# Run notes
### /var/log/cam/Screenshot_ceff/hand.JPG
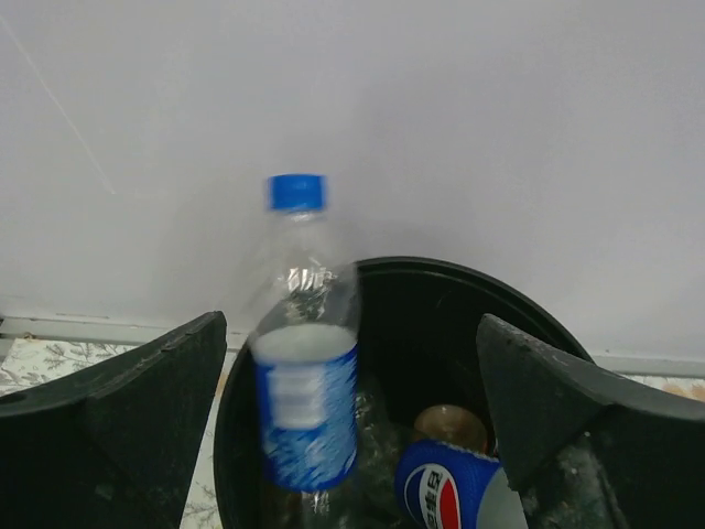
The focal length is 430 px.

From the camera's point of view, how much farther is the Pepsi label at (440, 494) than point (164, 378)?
Approximately 15.2 centimeters
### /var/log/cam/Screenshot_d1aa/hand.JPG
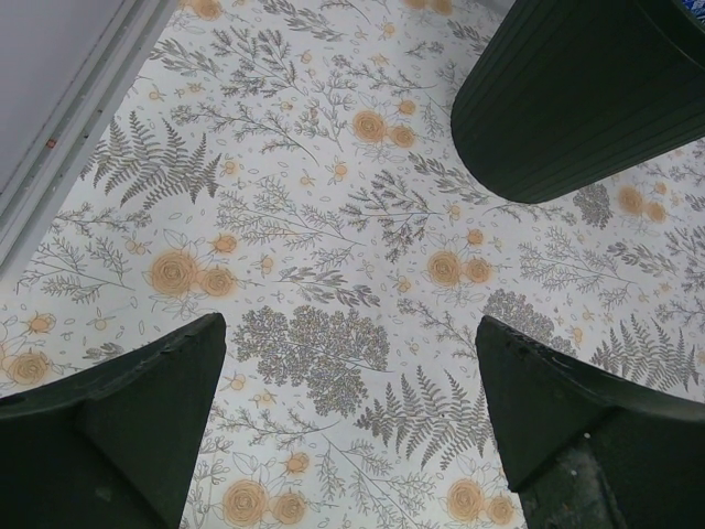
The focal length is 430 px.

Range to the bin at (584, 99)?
Approximately 33.0 centimeters
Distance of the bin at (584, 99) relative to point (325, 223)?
Approximately 25.7 centimeters
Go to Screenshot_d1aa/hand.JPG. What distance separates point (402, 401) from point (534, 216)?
Approximately 27.3 centimeters
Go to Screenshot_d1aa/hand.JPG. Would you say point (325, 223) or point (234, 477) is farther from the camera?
Point (325, 223)
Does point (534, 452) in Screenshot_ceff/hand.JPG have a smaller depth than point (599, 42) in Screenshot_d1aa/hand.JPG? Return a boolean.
True
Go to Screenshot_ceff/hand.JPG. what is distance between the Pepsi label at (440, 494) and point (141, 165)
Approximately 32.3 centimeters
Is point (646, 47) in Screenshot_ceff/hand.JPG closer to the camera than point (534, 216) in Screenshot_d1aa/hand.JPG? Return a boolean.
True
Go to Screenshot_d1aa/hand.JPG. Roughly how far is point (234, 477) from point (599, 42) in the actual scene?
Approximately 45.3 centimeters
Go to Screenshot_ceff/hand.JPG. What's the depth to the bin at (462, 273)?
Approximately 30.4 centimeters
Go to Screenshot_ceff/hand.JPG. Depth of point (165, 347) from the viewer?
Approximately 10.8 centimeters
